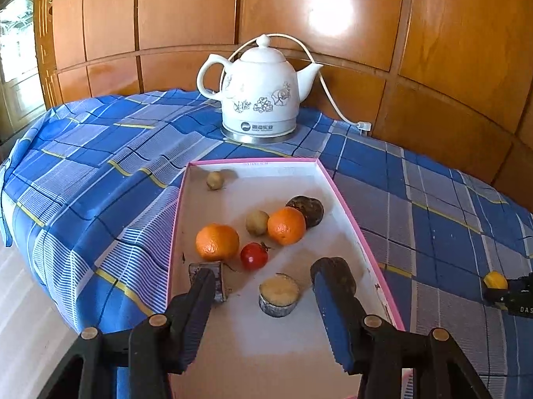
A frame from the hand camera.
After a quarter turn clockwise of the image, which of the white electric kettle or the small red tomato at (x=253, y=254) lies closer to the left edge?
the small red tomato
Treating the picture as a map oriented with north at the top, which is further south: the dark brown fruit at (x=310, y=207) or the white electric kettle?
the dark brown fruit
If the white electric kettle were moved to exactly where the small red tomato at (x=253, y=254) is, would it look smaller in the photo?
no
